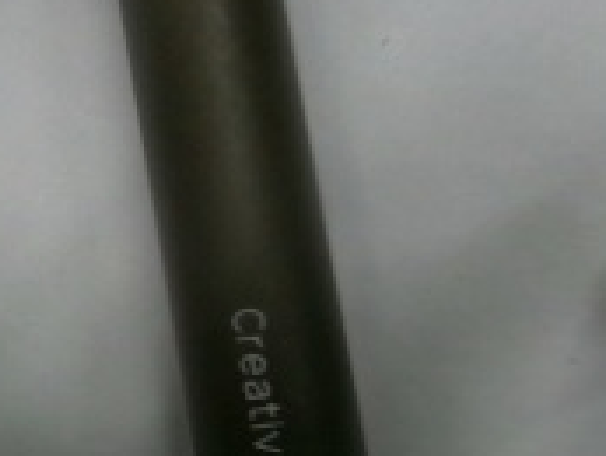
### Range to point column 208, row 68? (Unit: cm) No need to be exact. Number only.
8

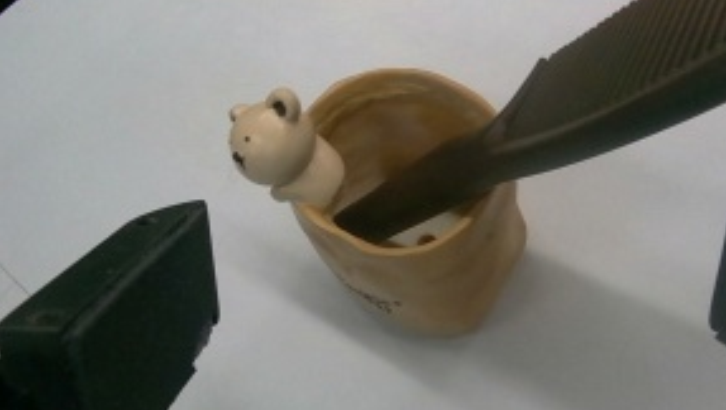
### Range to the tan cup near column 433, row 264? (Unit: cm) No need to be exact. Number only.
16

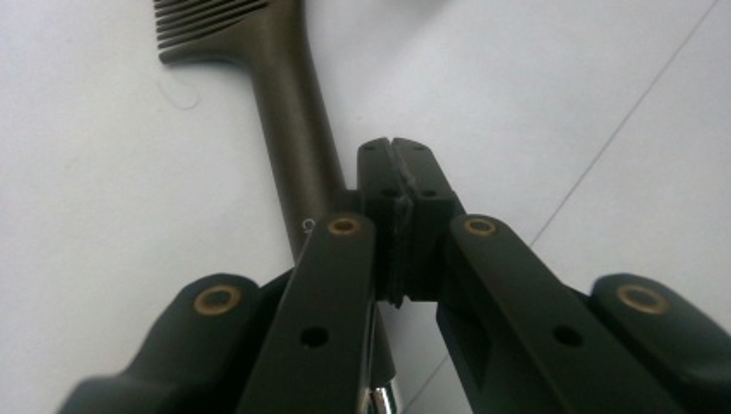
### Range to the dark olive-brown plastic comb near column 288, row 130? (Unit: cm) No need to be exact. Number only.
10

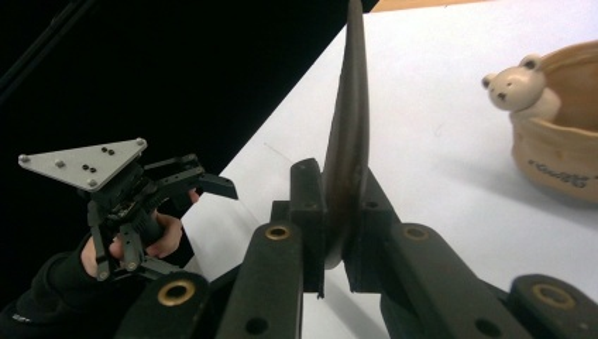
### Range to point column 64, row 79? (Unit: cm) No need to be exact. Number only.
88

